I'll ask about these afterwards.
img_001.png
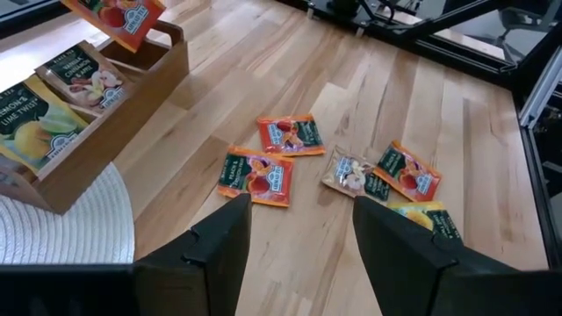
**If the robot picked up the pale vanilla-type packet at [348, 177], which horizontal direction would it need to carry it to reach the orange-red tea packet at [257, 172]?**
Left.

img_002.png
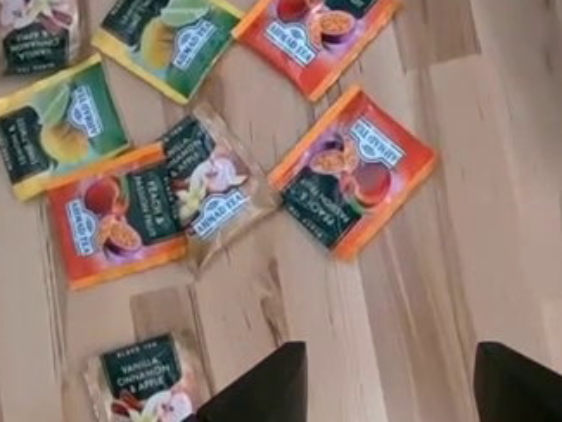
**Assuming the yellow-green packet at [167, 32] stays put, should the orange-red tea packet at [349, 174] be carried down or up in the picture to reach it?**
Up.

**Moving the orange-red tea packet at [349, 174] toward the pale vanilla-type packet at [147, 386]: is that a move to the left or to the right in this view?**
Left.

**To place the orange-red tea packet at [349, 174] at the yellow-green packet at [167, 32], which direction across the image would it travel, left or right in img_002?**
Left.

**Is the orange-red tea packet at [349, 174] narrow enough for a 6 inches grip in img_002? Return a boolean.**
True

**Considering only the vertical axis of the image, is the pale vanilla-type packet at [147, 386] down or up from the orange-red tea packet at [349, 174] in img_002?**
Down.

